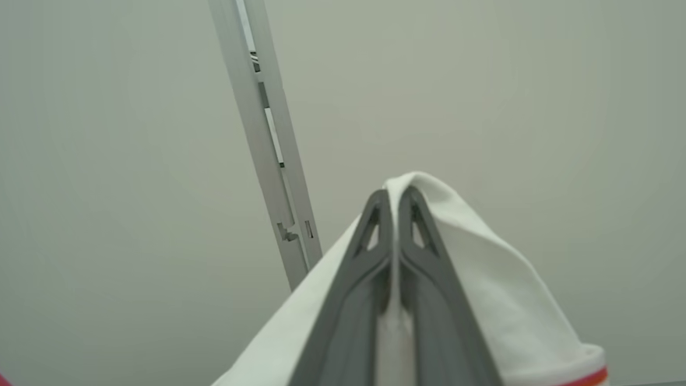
**Question:** whats closer to the camera the surface at x=122, y=267 or the surface at x=197, y=21
Answer in a sentence.
**Answer:** The nearer to the camera, of the surface at x=122, y=267 and the surface at x=197, y=21, is the surface at x=197, y=21.

**Question:** whats closer to the camera the surface at x=358, y=182 or the surface at x=167, y=222
Answer in a sentence.
**Answer:** The nearer to the camera, of the surface at x=358, y=182 and the surface at x=167, y=222, is the surface at x=358, y=182.

**Question:** whats closer to the camera the surface at x=158, y=307 or the surface at x=219, y=101
Answer in a sentence.
**Answer:** The nearer to the camera, of the surface at x=158, y=307 and the surface at x=219, y=101, is the surface at x=219, y=101.

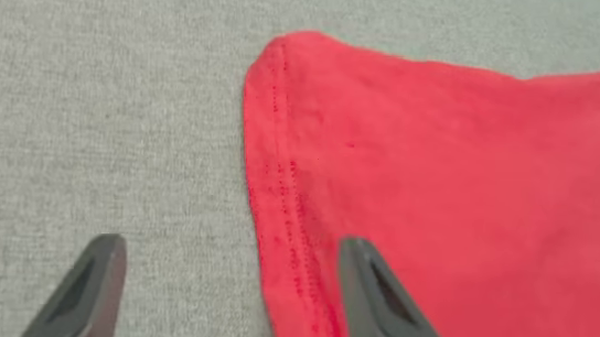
**Question:** whats closer to the camera the surface at x=18, y=302 or the surface at x=86, y=28
Answer in a sentence.
**Answer:** The nearer to the camera, of the surface at x=18, y=302 and the surface at x=86, y=28, is the surface at x=18, y=302.

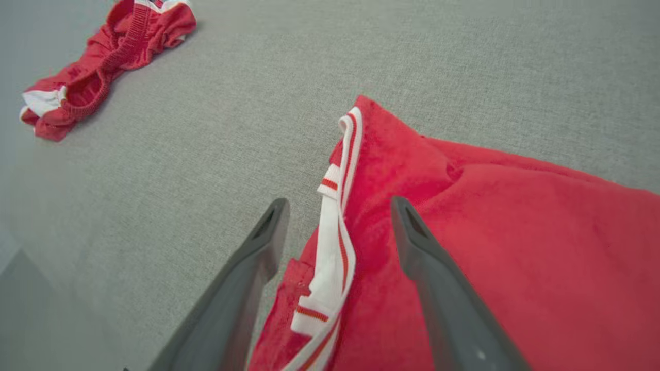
**Question:** whats closer to the camera the surface at x=162, y=19 or the surface at x=509, y=172
Answer in a sentence.
**Answer:** The nearer to the camera, of the surface at x=162, y=19 and the surface at x=509, y=172, is the surface at x=509, y=172.

